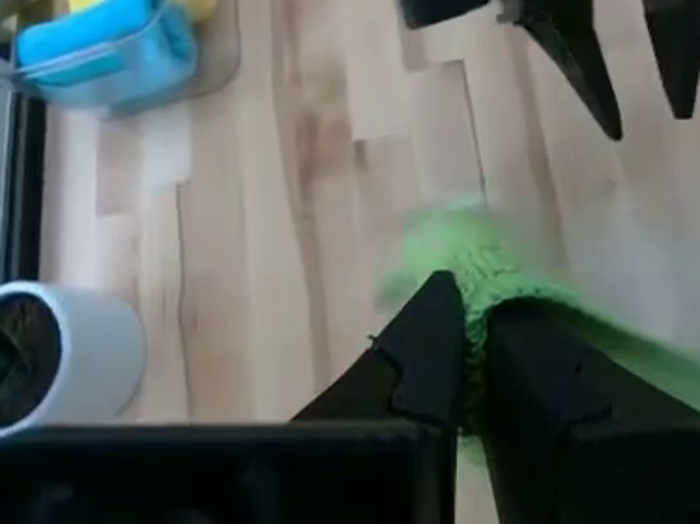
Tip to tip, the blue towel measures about twelve centimetres.
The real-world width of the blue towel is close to seven centimetres.
